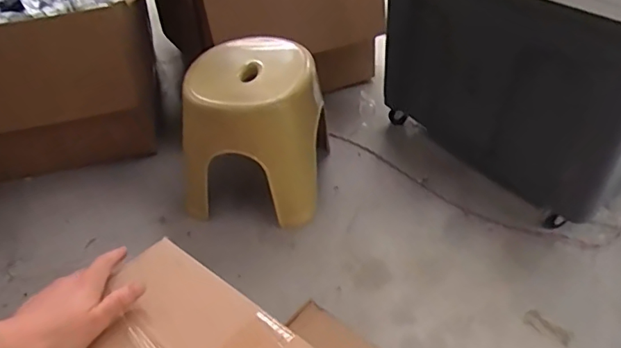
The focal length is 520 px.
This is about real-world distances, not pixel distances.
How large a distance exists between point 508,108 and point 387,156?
1.012 feet

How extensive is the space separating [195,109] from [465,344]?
62.6 centimetres

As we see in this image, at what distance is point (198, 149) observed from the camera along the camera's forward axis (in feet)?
3.459

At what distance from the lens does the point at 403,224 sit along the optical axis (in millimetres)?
1033

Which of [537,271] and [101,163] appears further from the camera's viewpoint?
[101,163]

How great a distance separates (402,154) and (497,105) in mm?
273

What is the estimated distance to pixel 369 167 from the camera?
1.188 m

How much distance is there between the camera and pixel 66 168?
1.256m

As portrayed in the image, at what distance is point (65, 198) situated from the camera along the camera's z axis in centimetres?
122.0

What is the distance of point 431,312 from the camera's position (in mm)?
891

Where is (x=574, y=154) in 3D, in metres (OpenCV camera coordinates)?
(0.461, -0.033, 0.937)

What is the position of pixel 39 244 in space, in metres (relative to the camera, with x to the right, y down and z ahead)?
(-0.558, 0.145, 1.045)

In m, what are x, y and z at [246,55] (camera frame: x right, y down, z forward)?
(-0.134, -0.250, 1.098)

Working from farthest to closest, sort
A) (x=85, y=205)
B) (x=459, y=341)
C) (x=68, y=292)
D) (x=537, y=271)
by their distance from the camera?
(x=85, y=205), (x=537, y=271), (x=459, y=341), (x=68, y=292)

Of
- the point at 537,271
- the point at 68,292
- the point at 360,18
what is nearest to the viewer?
the point at 68,292

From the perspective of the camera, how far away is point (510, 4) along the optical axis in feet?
2.928

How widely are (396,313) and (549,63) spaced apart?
48.6 cm

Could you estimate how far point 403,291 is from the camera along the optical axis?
912mm

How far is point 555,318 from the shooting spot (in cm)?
87.5

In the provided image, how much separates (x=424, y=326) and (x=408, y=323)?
28 mm

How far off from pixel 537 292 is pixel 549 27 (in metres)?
0.442

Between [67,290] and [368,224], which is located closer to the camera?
[67,290]

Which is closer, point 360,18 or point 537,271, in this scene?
point 537,271
